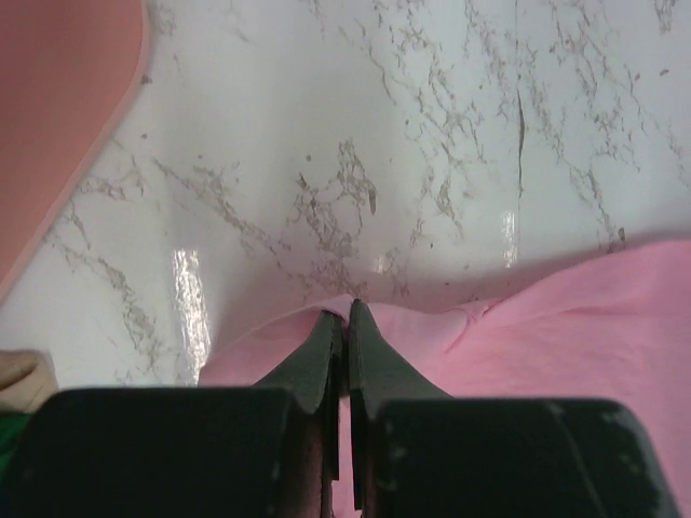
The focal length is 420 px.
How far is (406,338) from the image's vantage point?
35.7cm

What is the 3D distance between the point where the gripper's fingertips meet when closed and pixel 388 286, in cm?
20.9

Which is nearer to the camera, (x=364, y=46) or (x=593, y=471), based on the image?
(x=593, y=471)

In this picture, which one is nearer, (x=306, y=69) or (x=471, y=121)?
(x=306, y=69)

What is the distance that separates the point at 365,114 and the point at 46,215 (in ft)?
0.760

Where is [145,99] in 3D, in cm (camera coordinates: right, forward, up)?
(-14.5, 29.4, 11.3)

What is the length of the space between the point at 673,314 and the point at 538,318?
0.161m

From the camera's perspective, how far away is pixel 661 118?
0.391 meters

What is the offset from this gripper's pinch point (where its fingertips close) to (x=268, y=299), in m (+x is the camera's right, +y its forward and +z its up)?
(-0.064, 0.186, -0.012)

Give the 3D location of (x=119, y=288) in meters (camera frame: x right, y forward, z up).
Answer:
(-0.171, 0.309, -0.020)

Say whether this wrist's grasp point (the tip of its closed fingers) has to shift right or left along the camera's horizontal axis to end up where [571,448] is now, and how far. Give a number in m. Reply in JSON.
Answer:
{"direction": "right", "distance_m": 0.018}

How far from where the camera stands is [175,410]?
1.33 inches

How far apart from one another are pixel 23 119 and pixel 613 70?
0.458m

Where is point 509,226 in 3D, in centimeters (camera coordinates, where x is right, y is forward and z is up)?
(13.9, 37.3, 3.1)

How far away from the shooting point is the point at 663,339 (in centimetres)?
43.0

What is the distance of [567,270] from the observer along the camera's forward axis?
1.234 ft

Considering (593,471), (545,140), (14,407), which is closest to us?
(593,471)

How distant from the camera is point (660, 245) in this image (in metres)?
0.404

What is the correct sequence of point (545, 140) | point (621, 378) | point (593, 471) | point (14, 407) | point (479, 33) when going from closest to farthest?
1. point (593, 471)
2. point (14, 407)
3. point (479, 33)
4. point (545, 140)
5. point (621, 378)

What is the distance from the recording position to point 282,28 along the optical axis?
0.307 metres

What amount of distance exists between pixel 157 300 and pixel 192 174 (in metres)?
0.098

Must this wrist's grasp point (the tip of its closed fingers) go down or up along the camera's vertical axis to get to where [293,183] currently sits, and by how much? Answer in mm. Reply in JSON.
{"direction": "up", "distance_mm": 78}

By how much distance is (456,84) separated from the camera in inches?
13.49

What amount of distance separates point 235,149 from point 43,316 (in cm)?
18.3

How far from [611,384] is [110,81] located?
1.653ft

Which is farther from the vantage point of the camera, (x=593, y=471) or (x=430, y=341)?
(x=430, y=341)

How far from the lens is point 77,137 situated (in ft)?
0.874
